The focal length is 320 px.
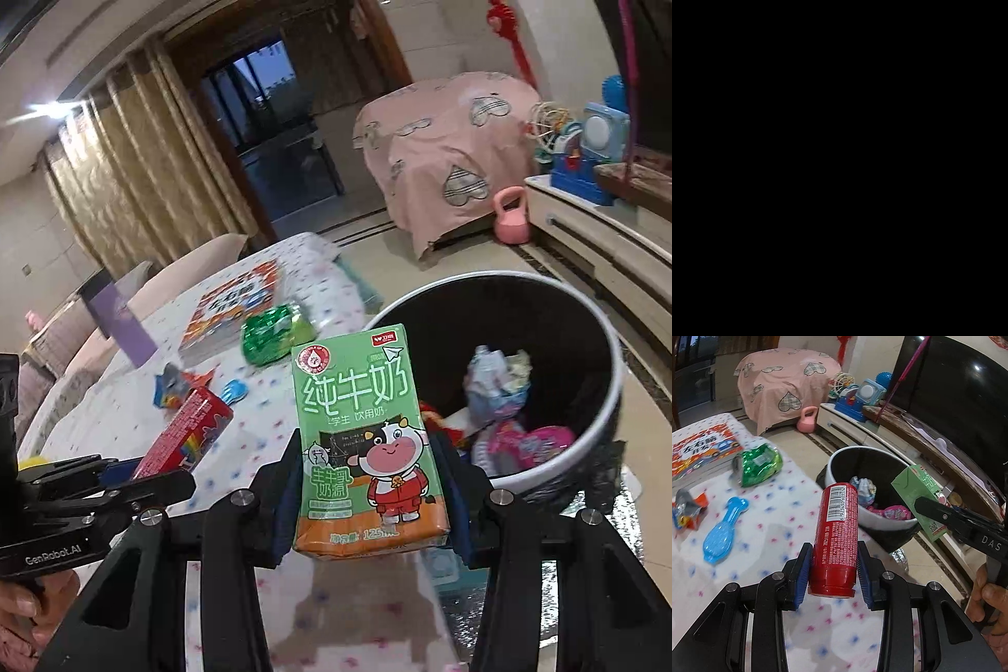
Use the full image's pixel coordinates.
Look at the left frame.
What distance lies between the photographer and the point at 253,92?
2.758m

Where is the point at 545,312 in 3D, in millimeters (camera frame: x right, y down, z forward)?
(176, -23, 227)

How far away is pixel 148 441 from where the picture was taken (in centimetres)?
33.1

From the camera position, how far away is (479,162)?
43.34 inches

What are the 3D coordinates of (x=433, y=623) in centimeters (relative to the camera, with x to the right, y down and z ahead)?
(4.5, 14.6, 10.6)

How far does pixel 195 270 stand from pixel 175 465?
1.703m

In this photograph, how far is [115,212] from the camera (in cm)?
201.5

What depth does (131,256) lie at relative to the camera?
225.4 cm

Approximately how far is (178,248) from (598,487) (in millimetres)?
2692

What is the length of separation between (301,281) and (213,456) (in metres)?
0.293

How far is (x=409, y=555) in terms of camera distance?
0.476ft

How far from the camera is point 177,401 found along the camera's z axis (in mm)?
335

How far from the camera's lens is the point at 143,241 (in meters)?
2.183

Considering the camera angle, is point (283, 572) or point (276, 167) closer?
point (283, 572)

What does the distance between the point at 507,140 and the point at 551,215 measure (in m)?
0.393

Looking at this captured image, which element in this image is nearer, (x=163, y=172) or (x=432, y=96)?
(x=432, y=96)

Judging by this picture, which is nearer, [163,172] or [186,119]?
[186,119]
